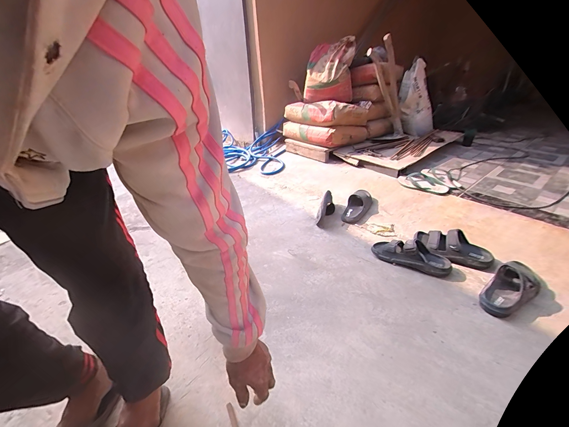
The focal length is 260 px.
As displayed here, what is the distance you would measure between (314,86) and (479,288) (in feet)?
4.833

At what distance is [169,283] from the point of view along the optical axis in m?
0.991

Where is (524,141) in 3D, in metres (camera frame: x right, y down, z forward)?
(1.709, -0.511, 1.847)

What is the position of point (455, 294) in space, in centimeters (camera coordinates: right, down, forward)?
(57.9, 27.3, 87.5)

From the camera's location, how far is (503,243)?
1020 mm

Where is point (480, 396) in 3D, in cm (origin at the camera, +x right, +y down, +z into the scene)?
(45.5, 42.4, 60.0)

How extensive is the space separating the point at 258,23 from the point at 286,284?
1824 mm

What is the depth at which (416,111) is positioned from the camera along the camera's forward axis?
1.808 metres

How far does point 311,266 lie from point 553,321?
2.429 ft

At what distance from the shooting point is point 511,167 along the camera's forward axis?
1.542m

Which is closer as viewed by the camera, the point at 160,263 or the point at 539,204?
the point at 160,263

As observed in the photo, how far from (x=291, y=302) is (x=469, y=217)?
35.12 inches

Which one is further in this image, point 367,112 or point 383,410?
point 367,112

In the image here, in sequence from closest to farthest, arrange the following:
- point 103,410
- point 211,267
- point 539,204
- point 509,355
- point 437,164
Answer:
point 211,267 → point 103,410 → point 509,355 → point 539,204 → point 437,164

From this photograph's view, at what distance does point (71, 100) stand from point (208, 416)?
0.716 meters

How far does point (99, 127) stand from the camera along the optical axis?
147mm

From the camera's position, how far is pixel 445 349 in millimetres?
709

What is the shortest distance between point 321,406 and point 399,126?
1713 mm

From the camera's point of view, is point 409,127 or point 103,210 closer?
point 103,210

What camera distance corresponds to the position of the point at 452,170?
154.5 cm

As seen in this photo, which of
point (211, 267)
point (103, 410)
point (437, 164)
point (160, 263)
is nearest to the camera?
point (211, 267)

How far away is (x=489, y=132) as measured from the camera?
188.9 cm

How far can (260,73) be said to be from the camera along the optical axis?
2057 mm
